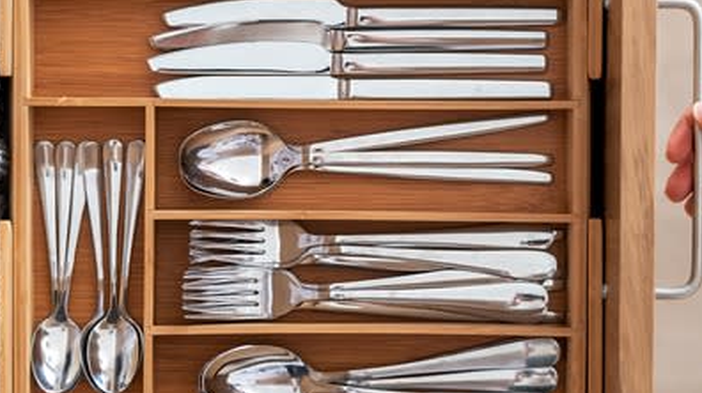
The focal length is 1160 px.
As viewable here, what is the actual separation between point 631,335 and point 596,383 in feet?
0.21

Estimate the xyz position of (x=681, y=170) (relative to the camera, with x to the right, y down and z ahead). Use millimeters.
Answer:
(259, -20, 909)

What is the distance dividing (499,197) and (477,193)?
0.02 m

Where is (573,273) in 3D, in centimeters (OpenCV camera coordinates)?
(17, 6, 88)

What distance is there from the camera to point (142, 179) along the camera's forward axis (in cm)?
88

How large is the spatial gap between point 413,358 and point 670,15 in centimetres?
54

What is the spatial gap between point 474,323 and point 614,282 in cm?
11

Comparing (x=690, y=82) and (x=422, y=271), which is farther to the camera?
(x=690, y=82)

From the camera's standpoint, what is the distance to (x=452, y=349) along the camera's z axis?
0.91m

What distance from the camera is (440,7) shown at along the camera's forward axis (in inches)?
35.4

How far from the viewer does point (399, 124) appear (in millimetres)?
906

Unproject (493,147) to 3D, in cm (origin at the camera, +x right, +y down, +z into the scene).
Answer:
(11, -4, 90)

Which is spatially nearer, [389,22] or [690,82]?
[389,22]

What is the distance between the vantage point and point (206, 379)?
2.91ft

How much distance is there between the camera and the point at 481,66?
888 mm

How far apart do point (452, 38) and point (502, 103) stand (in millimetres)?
67

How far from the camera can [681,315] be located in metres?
1.26

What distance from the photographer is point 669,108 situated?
124cm

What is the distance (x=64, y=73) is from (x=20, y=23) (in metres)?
0.06

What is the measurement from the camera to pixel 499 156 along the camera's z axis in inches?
35.1

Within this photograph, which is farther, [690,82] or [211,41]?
[690,82]
